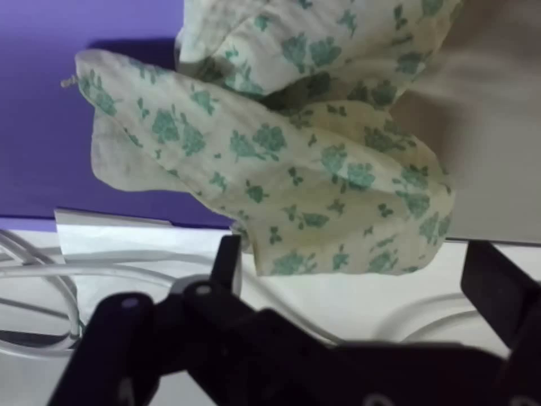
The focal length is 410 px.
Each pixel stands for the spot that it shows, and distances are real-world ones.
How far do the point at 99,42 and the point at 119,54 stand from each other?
0.066 ft

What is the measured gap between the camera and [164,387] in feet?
1.398

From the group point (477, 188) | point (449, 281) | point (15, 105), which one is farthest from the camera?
point (449, 281)

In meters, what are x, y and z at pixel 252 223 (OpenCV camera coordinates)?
(-0.008, 0.009, 0.180)

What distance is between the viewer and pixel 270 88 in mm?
186

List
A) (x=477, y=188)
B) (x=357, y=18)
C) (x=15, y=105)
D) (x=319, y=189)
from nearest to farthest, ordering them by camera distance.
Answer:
(x=357, y=18) → (x=319, y=189) → (x=15, y=105) → (x=477, y=188)

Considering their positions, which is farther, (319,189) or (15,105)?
(15,105)

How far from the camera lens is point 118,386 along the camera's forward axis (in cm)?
8.0

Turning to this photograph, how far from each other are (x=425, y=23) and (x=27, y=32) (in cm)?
18.9

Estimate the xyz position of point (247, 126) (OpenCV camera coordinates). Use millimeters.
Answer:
(-10, -34, 184)

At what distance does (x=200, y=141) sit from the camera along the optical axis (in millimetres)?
192

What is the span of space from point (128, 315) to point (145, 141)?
0.371ft

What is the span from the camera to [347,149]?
7.28 inches

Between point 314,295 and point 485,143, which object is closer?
point 485,143

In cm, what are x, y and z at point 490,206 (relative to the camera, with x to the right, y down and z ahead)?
(14.5, 0.2, 27.0)

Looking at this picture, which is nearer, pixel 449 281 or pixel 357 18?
pixel 357 18

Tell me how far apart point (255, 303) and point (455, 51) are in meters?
0.232

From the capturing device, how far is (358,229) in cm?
17.7

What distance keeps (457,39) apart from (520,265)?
187mm

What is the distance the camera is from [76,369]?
0.085m

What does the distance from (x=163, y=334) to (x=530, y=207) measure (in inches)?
10.08

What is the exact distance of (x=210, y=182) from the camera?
8.03 inches

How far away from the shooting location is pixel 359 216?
0.182 metres
